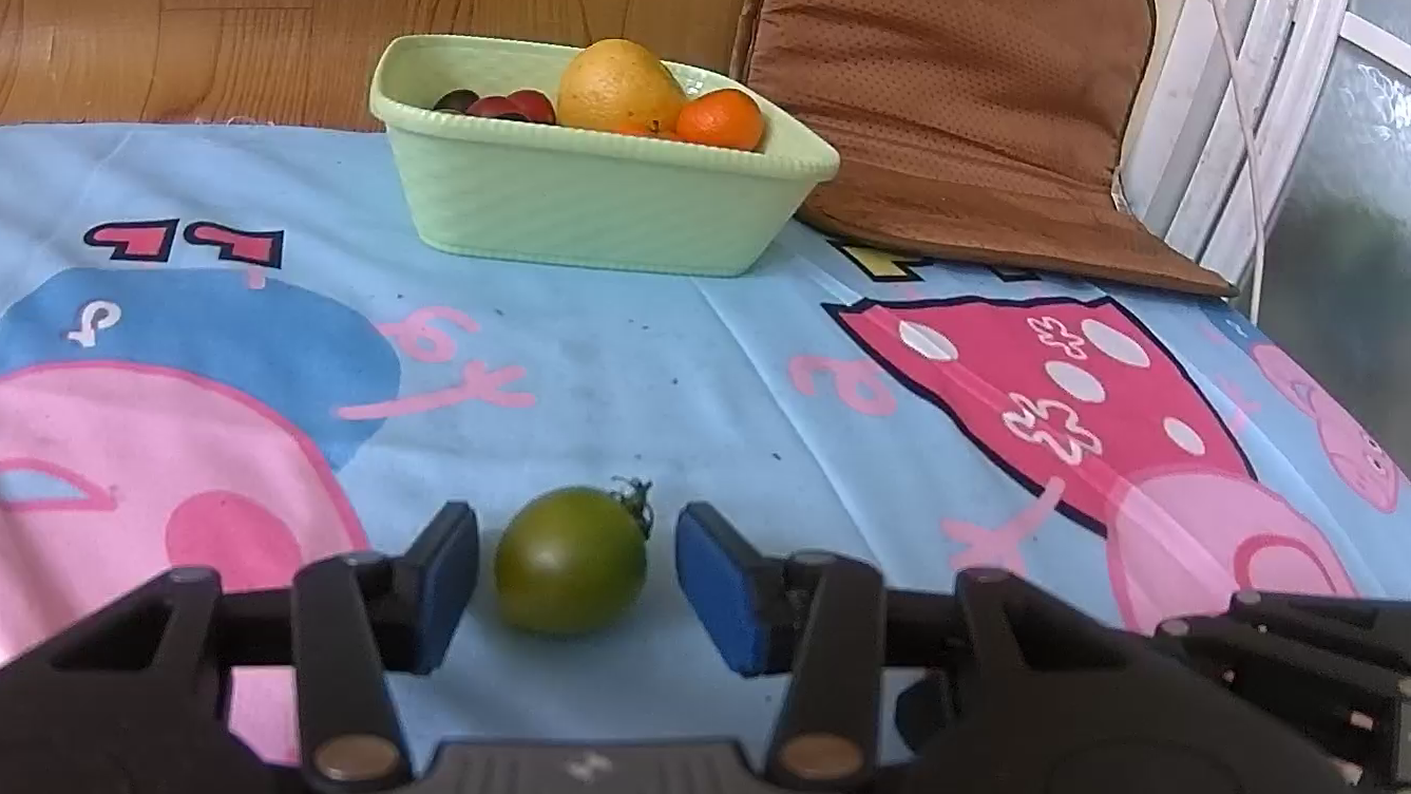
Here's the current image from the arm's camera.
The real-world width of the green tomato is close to 2.8 cm.
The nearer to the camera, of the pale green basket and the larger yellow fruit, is the pale green basket.
